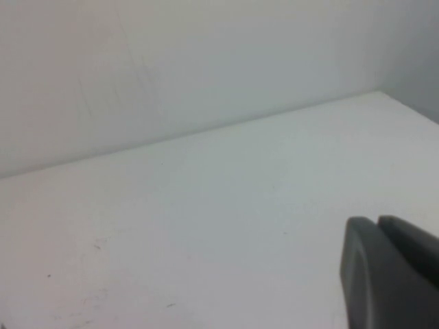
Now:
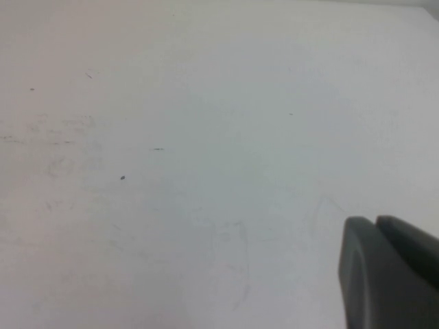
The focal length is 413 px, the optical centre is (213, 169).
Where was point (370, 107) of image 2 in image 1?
[354, 205]
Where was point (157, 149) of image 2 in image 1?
[170, 305]
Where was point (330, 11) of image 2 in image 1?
[296, 120]
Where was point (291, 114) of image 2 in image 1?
[284, 232]
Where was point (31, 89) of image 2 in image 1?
[49, 275]
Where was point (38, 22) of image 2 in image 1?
[46, 206]
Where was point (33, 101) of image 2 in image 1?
[52, 287]
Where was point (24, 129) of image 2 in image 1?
[48, 318]
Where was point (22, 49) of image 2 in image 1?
[36, 237]
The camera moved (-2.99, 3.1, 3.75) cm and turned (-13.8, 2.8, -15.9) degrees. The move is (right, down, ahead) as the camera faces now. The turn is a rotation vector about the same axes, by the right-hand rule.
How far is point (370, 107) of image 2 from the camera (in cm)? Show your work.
Match in image 1: (354, 205)
Lens distortion: small
With the camera's turn undone = (354, 205) rotated by (13.8, -2.8, 15.9) degrees = (330, 141)
Disparity in x = 330 − 370 = -40 px
Pixels from centre = 330 − 213 = 117 px
Depth = (focal length × move right − pixels from centre × move ahead) ÷ disparity = (413 × (-2.99) − 117 × 3.75) ÷ (-40) = (-1234.87 − 438.75) ÷ (-40) = -1673.62 ÷ (-40) = 41.8 cm
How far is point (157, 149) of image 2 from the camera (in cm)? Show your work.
Match in image 1: (170, 305)
Lens distortion: small
With the camera's turn undone = (170, 305) rotated by (13.8, -2.8, 15.9) degrees = (131, 184)
Disparity in y = 184 − 149 = 35 px
Pixels from centre = 184 − 169 = 15 px
Depth = (focal length × move down − pixels from centre × move ahead) ÷ disparity = (413 × 3.1 − 15 × 3.75) ÷ 35 = (1280.3 − 56.25) ÷ 35 = 1224.05 ÷ 35 = 35.0 cm
